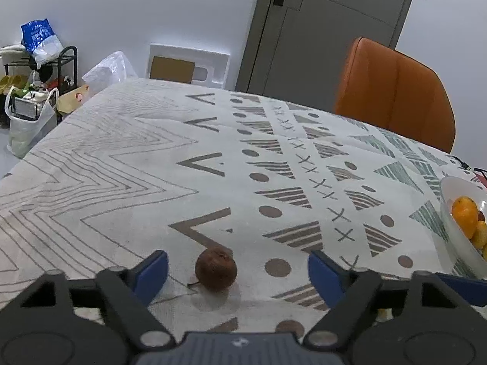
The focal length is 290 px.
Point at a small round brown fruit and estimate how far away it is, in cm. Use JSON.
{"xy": [216, 267], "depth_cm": 15.6}
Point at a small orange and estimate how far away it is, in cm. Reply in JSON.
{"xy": [464, 212], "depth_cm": 23.7}
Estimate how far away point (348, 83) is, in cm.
60.0
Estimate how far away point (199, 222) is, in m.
0.196
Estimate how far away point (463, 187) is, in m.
0.300
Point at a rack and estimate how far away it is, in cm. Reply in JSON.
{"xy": [64, 59], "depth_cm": 129.7}
